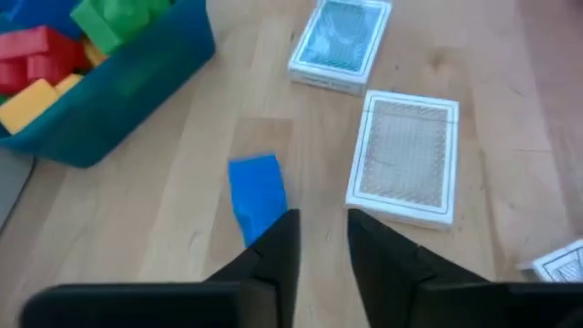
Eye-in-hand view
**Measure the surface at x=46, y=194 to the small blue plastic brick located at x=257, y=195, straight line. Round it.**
20 cm

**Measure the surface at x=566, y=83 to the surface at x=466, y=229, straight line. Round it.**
15 cm

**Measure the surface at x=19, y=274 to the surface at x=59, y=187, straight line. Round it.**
7 cm

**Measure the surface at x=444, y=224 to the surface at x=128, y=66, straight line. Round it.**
24 cm

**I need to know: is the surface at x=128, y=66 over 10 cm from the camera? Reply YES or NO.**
YES

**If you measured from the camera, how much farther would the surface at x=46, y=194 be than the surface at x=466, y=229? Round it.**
5 cm

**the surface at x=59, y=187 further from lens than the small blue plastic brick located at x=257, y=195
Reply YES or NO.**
YES

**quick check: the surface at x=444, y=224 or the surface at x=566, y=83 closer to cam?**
the surface at x=444, y=224

